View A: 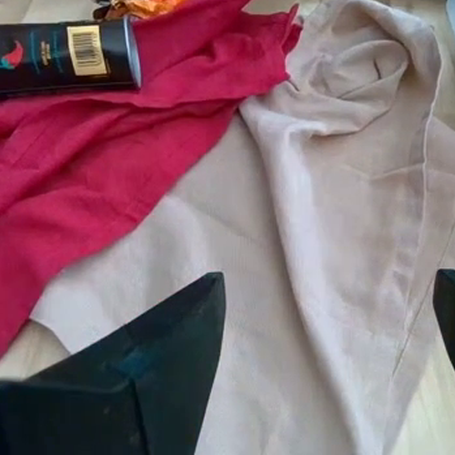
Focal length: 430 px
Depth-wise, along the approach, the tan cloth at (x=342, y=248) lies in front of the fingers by 15 cm.
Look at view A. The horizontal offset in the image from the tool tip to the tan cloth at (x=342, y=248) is 2 cm right.
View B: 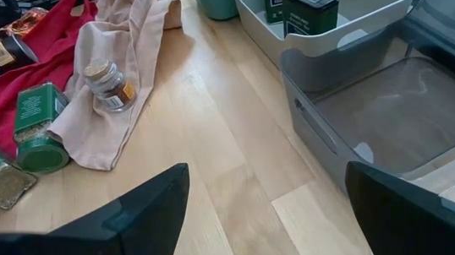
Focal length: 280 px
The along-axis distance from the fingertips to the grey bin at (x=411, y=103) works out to 18 cm.
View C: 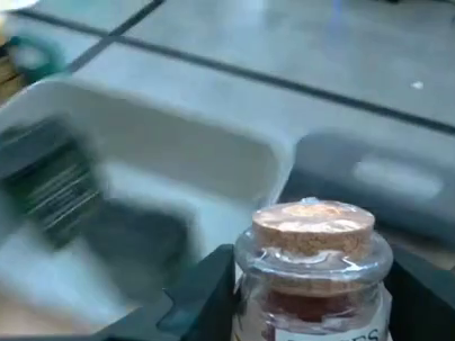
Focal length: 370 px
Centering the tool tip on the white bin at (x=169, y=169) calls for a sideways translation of 10 cm left.
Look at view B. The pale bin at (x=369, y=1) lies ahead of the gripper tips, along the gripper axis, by 27 cm.
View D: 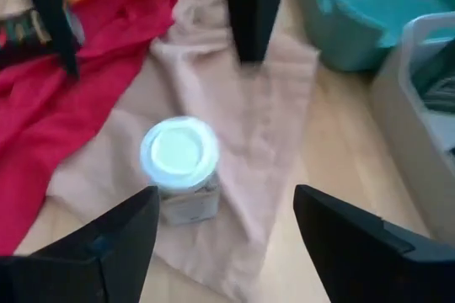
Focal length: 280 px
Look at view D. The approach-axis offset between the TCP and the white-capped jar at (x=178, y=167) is 4 cm.
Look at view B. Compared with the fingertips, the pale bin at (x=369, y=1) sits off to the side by 14 cm right.
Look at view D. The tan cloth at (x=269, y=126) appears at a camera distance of 27 cm.
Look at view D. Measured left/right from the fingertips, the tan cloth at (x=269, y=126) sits 5 cm right.
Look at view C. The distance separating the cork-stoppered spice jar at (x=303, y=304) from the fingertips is 3 cm.
